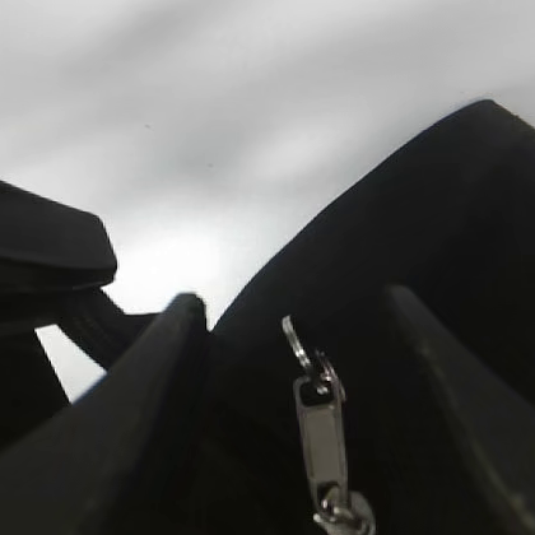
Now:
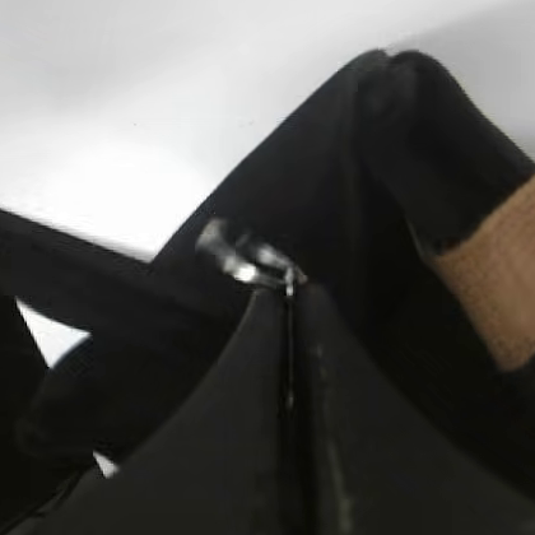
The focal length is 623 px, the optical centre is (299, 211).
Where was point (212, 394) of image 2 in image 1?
on the gripper
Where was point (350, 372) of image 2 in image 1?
on the gripper
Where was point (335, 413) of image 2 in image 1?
on the gripper
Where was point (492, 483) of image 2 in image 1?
on the gripper
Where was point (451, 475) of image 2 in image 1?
on the gripper
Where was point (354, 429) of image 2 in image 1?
on the gripper
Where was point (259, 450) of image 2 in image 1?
on the gripper
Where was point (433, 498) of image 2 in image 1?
on the gripper
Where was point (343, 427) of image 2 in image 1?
on the gripper
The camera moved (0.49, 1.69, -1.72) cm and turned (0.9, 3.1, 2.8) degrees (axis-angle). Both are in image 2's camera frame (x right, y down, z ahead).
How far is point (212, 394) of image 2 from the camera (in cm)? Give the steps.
In image 1: it moves with the camera, so can't triangulate
Estimated depth ≈ 8.2 cm
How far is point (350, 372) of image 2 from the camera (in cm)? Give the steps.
In image 1: it moves with the camera, so can't triangulate
Estimated depth ≈ 8.7 cm
